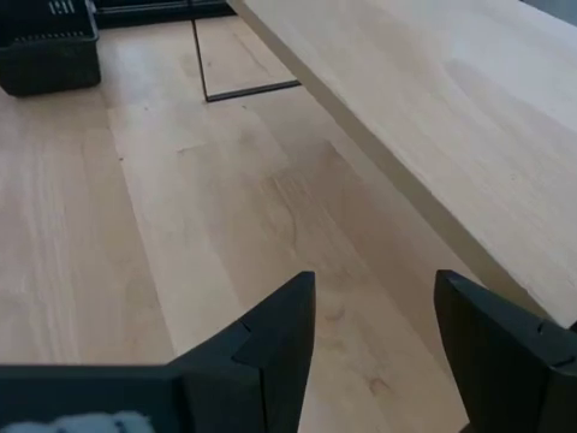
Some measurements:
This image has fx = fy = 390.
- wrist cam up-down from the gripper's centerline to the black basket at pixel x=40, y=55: up 2.9 inches
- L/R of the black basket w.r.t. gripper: left
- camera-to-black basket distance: 14.6 inches
